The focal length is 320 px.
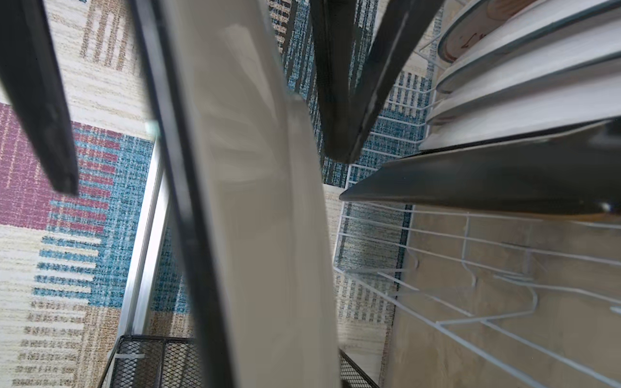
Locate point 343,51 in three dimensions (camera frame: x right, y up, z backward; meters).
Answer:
(0.013, 0.051, -0.126)

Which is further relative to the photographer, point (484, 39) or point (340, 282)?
point (340, 282)

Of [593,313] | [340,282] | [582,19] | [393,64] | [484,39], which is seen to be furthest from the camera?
[340,282]

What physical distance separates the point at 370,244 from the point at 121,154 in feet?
1.26

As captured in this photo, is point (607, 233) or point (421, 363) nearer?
point (607, 233)

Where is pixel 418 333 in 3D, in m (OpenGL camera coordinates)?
(0.153, -0.186, -0.446)

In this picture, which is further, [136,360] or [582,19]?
[136,360]

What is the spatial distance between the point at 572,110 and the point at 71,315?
20.87 inches

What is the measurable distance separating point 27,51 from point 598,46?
0.613 ft

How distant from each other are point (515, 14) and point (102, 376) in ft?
1.43

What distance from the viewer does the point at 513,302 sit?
0.32 metres

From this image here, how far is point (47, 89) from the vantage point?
2.48 inches

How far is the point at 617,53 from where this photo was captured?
12.9cm

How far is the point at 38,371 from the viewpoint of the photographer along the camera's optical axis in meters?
0.40

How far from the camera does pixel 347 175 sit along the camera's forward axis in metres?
0.53

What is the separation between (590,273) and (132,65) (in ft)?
1.81

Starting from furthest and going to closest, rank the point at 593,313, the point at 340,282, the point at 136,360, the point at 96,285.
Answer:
the point at 340,282 > the point at 96,285 > the point at 136,360 > the point at 593,313

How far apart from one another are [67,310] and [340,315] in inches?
14.84

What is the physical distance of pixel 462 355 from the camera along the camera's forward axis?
14.38 inches

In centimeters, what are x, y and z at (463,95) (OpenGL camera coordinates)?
(8.8, 5.3, -18.7)

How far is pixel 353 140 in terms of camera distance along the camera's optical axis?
4.55 inches

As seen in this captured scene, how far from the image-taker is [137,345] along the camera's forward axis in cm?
39.0

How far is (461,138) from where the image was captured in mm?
179
